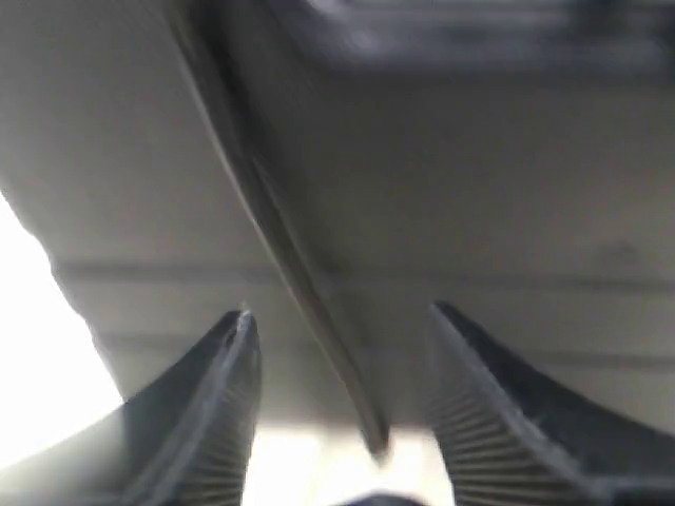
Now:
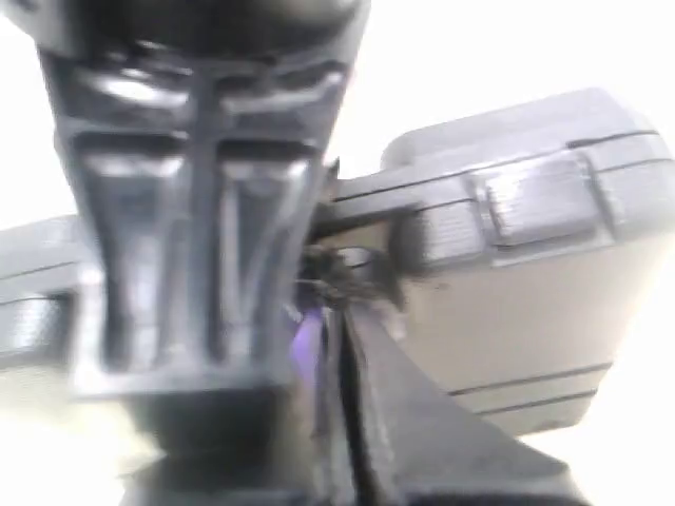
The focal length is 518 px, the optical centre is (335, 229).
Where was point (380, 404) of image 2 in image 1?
moved
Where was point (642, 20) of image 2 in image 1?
out of view
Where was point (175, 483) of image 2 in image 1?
on the gripper
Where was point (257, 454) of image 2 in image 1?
on the gripper
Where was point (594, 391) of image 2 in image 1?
out of view
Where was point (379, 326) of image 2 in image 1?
moved
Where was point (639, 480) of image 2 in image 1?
out of view
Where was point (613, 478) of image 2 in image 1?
out of view
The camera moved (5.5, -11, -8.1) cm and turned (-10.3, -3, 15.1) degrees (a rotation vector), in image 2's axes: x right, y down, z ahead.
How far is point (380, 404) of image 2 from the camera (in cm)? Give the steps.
In image 1: it moved, so can't triangulate
Estimated depth ≈ 7.5 cm
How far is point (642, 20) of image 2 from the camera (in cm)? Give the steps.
In image 1: out of view, so can't triangulate
Estimated depth ≈ 46.3 cm
